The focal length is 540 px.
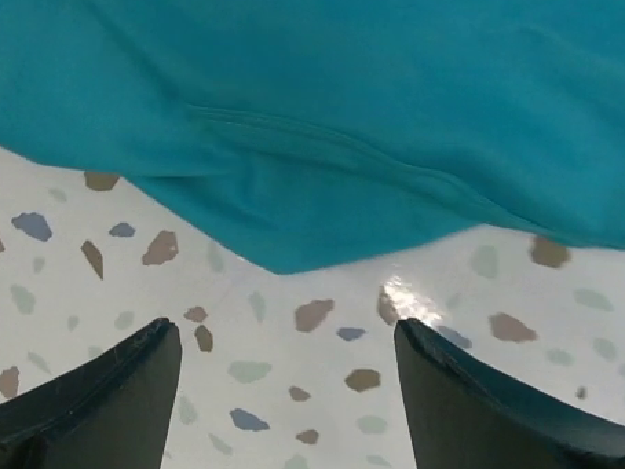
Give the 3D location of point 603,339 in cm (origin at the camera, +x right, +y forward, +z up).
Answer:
(12.1, 22.8, -4.4)

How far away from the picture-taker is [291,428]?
0.839 ft

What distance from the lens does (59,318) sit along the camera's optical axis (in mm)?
249

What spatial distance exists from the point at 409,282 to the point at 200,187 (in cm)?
9.4

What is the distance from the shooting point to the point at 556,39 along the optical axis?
0.192 m

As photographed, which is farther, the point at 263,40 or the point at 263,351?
the point at 263,351

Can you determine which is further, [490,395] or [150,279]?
[150,279]

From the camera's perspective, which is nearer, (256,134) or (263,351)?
(256,134)

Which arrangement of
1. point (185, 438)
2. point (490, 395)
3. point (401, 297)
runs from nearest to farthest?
point (490, 395)
point (401, 297)
point (185, 438)

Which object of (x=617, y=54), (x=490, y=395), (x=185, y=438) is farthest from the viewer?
(x=185, y=438)

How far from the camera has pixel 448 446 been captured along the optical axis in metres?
0.099

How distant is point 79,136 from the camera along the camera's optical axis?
0.209m

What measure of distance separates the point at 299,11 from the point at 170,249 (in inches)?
4.32

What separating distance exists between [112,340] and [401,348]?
6.28 inches

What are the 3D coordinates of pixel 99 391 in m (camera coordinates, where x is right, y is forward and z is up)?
(-0.036, 0.088, -0.026)

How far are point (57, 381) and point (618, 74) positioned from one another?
0.195 m

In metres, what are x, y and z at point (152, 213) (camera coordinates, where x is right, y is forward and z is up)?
(-0.069, 0.229, 0.009)

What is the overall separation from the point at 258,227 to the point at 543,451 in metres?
0.166

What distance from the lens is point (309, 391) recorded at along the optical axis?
248 mm

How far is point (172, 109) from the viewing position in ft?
0.680

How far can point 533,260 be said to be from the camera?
0.220 meters

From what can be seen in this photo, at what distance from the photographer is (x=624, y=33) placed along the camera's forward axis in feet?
0.615

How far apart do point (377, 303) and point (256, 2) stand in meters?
0.127
